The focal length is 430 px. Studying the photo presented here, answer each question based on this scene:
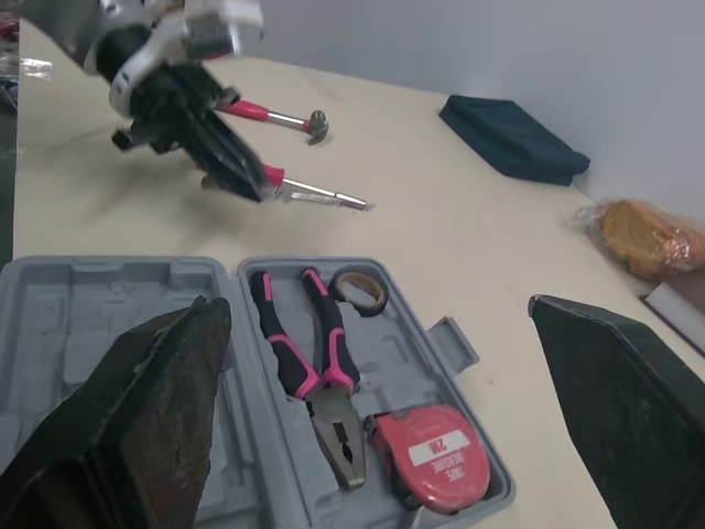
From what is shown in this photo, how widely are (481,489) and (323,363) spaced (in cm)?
11.3

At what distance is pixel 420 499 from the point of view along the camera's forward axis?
221mm

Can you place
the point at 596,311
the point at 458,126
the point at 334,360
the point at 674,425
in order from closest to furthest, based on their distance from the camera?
the point at 674,425 → the point at 596,311 → the point at 334,360 → the point at 458,126

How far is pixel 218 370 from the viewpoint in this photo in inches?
3.63

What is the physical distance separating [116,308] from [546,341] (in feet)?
0.807

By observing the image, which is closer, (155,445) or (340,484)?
(155,445)

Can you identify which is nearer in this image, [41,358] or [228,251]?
[41,358]

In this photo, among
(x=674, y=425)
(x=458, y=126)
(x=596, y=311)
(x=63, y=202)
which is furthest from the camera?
(x=458, y=126)

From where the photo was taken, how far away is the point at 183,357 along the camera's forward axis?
0.073 m

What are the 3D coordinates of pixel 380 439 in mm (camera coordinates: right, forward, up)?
(16, 241, -95)

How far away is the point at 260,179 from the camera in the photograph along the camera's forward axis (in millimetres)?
315

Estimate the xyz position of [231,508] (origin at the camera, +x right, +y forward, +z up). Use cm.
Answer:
(-5.4, 19.5, -10.8)

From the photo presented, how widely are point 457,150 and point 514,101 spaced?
0.778 feet

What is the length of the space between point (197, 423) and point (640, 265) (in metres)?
0.642

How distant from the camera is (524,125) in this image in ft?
2.587

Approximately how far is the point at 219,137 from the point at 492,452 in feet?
0.894

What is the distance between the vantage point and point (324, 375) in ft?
0.843

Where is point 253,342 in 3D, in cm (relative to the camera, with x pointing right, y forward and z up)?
(-5.8, 25.8, -4.4)

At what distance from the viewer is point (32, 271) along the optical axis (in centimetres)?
23.9

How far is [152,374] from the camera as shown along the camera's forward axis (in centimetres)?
6.3

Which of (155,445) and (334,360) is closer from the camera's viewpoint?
(155,445)

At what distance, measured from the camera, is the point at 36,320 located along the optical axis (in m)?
0.231

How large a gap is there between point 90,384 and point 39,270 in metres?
0.227
